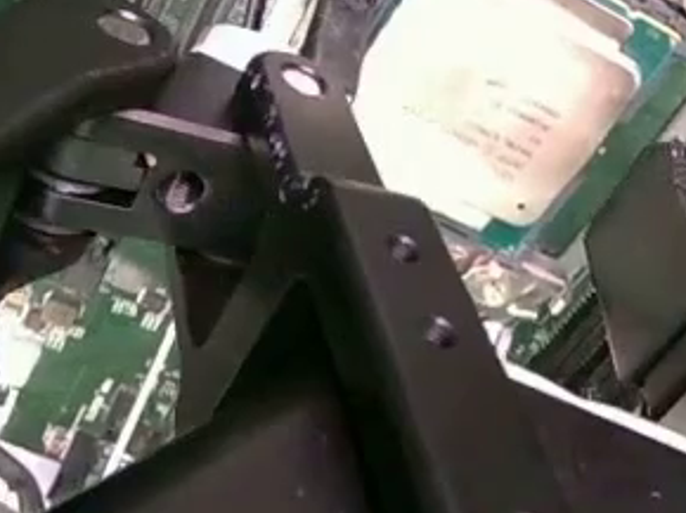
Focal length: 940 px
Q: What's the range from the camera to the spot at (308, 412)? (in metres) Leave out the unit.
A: 0.075
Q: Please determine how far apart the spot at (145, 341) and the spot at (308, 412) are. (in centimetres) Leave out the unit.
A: 14.2
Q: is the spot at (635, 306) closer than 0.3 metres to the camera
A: Yes
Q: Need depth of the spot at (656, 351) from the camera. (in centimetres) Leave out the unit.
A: 12.4
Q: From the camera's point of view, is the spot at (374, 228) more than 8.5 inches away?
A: No
